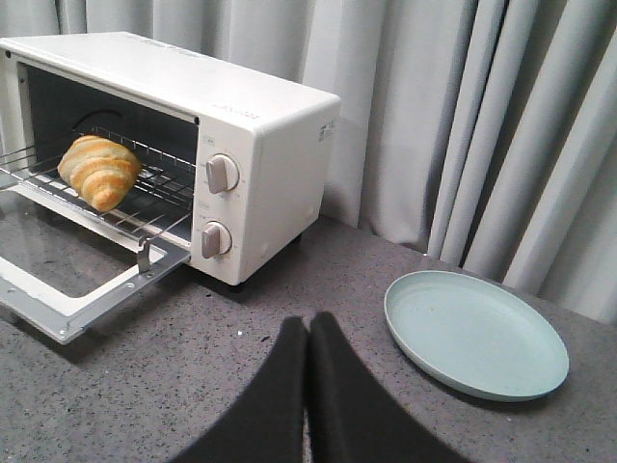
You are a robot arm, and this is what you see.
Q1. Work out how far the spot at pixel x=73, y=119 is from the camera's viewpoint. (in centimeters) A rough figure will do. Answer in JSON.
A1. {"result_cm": 64}

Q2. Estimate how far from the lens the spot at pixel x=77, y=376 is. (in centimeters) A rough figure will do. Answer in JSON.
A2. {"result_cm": 41}

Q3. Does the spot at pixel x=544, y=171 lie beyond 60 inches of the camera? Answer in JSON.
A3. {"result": false}

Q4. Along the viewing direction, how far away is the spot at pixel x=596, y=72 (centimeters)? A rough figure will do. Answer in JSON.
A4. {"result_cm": 55}

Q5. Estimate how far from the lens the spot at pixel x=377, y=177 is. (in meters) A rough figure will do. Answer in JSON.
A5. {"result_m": 0.73}

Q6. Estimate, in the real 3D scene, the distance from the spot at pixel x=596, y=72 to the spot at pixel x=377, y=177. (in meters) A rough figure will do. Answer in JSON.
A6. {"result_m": 0.31}

